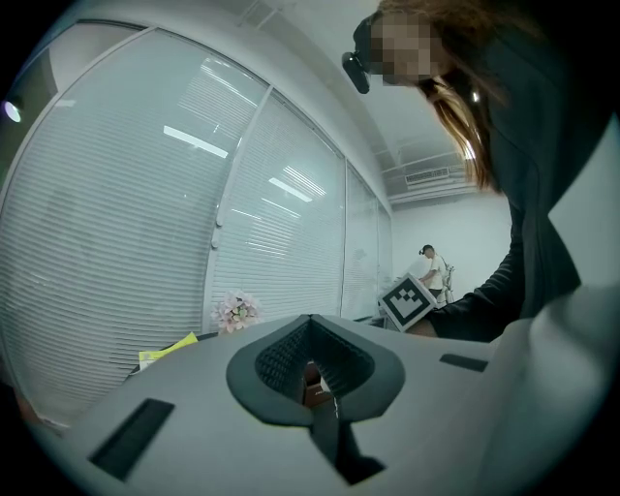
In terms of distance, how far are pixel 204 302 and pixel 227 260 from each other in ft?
0.690

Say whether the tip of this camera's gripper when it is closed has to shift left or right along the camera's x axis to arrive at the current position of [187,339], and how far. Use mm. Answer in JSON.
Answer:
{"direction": "left", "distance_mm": 370}

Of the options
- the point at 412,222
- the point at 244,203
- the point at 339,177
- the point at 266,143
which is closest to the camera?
the point at 244,203

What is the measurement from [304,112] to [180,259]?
1435mm

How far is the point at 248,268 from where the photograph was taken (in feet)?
2.289

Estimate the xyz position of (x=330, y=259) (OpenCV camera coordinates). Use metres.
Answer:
(0.184, 0.112, 1.211)

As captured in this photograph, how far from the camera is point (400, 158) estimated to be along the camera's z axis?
7.791 feet

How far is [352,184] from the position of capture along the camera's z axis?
1627 millimetres

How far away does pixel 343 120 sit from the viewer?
162.2cm

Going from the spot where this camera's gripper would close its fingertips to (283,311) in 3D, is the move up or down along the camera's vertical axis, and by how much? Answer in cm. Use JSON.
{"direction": "down", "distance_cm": 34.3}

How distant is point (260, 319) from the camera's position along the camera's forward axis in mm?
509

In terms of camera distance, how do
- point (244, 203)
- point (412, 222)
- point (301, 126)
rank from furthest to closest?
point (412, 222), point (301, 126), point (244, 203)

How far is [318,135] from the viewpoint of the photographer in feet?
4.001

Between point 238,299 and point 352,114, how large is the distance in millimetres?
2834

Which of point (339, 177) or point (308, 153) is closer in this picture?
point (308, 153)

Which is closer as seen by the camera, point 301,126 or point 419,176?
point 301,126

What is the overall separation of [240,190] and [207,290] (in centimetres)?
49.6

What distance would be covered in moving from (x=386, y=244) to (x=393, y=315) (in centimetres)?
273.7

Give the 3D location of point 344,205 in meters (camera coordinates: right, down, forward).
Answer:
(0.361, -0.406, 1.433)

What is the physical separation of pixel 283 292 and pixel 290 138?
1089mm

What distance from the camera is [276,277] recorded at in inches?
32.12

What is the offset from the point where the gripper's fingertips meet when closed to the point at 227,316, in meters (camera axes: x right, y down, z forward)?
(-0.288, 0.189, 0.326)

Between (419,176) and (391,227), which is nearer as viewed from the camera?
(419,176)

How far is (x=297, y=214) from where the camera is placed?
38.05 inches

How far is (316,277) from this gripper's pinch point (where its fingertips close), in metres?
0.976

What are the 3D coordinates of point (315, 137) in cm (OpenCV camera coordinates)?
(6.1, -101.5, 117.9)

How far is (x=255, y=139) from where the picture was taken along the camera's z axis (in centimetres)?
73.0
